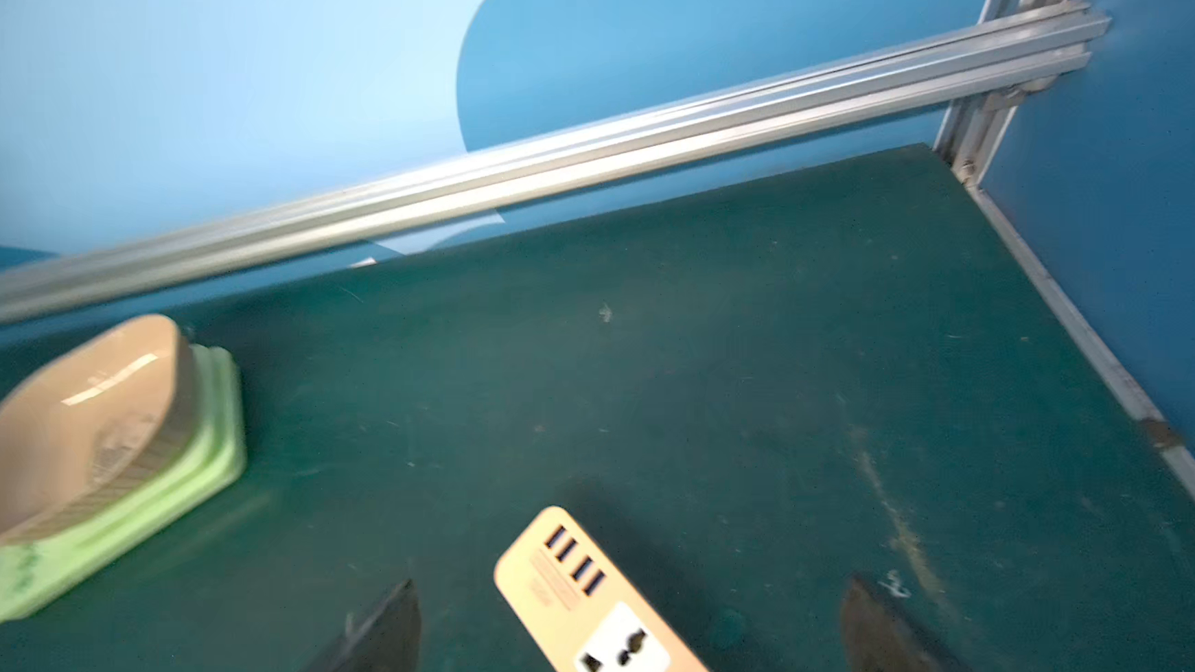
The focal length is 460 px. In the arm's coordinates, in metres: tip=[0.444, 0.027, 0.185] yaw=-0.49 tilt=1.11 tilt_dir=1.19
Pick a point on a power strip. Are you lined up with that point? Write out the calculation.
Power strip: pixel (639, 663)
Spot straight below the gripper: (686, 669)
Gap right in the picture ≈ -0.022 m
Gap up in the picture ≈ 0.002 m
Picture right, in the arm's axes = (cos(yaw), sin(yaw)) = (cos(-0.49), sin(-0.49)) = (0.882, -0.471)
Picture up, in the arm's axes = (-sin(yaw), cos(yaw)) = (0.471, 0.882)
Move = gap right × picture right + gap up × picture up = -0.022 × (0.882, -0.471) + 0.002 × (0.471, 0.882) = (-0.018, 0.012) m
Target = tip + move = (0.444, 0.027) + (-0.018, 0.012) = (0.426, 0.039) m
Length of the move = √((-0.018)² + 0.012²) = 0.022 m
Lined up (within 0.02 m)? 0.022 ≥ 0.02, so no
